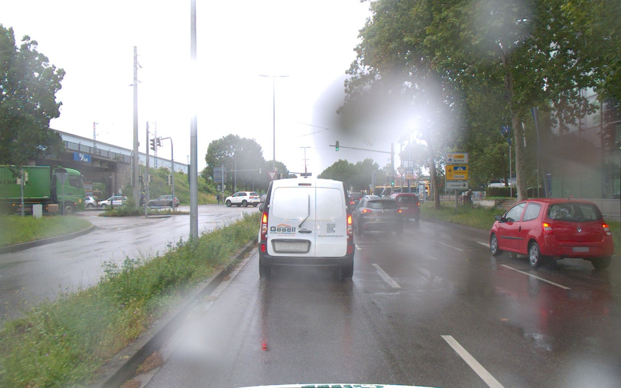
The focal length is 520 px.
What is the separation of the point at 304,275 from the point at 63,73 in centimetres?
1864

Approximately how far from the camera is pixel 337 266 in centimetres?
883

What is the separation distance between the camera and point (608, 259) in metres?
11.2

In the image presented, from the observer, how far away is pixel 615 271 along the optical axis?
429 inches

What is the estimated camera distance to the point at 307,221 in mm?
8832

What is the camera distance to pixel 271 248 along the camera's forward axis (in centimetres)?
885

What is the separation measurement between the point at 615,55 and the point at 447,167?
20936 millimetres

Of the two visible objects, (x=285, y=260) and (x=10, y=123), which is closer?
(x=285, y=260)

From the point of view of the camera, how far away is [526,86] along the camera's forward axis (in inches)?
754

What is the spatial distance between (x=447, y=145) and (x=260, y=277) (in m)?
35.2

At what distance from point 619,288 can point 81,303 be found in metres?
10.2

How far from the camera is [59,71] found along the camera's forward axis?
2343 centimetres

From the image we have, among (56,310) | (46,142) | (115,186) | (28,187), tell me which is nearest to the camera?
(56,310)

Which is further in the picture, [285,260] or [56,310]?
[285,260]

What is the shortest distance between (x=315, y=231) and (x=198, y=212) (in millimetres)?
3424

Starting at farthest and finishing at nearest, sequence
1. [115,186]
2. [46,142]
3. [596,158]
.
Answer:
[115,186], [596,158], [46,142]

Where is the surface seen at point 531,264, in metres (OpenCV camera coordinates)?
(4.64, 1.52, 11.23)

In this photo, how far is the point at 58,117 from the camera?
22602mm

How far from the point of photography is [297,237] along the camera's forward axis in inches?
348

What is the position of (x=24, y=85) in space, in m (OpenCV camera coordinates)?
(-11.92, -4.13, 21.40)

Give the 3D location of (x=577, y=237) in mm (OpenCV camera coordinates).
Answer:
(5422, 912, 10822)

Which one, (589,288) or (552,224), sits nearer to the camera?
(589,288)

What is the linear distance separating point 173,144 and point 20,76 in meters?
23.7
